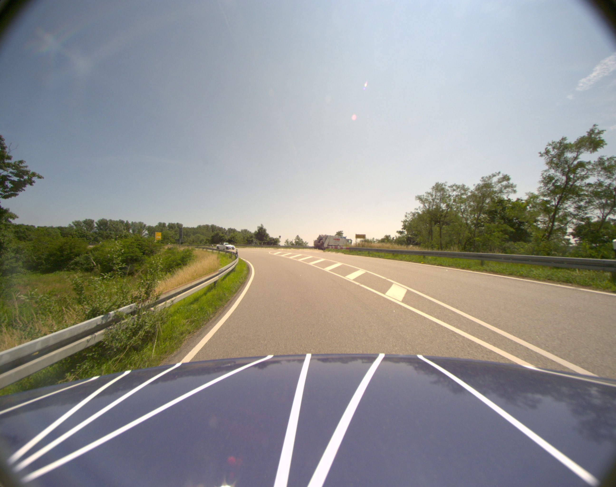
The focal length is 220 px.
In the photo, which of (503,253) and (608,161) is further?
(503,253)

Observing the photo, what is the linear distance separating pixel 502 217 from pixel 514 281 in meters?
12.4

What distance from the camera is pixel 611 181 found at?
1098 cm

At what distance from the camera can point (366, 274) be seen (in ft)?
34.9

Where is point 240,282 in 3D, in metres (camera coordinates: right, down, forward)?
(-3.05, 1.62, 9.66)

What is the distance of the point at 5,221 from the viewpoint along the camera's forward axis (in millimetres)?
24017

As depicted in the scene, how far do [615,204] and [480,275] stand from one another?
26.2 feet

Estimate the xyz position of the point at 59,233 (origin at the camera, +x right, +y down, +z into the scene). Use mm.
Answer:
(-51677, -2535, 44701)

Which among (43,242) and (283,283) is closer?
(283,283)

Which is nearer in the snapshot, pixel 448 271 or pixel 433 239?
pixel 448 271

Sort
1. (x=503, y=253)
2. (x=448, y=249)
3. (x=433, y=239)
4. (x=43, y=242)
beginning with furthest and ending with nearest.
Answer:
(x=43, y=242) → (x=433, y=239) → (x=448, y=249) → (x=503, y=253)

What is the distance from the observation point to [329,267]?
1399cm

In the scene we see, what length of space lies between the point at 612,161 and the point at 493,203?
6.64m

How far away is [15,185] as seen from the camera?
955 inches

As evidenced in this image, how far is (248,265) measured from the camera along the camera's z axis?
17041 mm

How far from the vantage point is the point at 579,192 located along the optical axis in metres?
12.3

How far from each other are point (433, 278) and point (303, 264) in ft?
30.9

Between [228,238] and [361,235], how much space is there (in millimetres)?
64692

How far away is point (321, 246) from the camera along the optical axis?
155ft

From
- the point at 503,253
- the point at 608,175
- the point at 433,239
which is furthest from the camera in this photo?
the point at 433,239

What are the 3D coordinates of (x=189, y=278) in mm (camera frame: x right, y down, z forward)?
(-5177, 1407, 9333)

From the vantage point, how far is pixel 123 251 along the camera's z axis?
3339 cm

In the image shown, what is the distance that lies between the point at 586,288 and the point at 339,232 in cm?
6786
